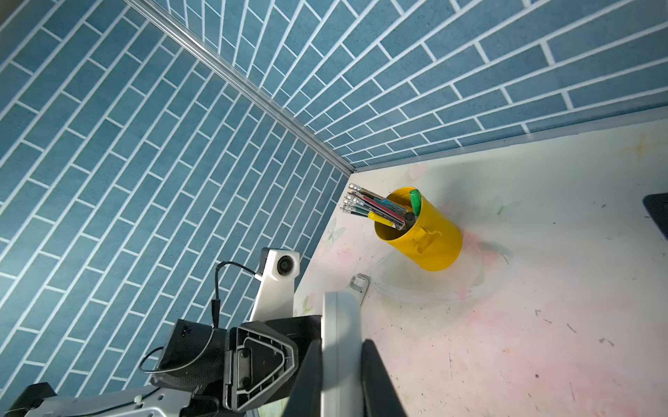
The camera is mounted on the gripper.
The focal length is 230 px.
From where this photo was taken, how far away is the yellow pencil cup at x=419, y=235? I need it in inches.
13
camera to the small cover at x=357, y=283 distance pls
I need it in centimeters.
54
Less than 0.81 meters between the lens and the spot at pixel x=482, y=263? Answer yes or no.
yes
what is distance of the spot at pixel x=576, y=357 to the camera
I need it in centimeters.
24
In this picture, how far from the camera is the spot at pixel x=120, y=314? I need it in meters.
0.60
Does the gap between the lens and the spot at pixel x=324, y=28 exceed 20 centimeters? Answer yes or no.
yes
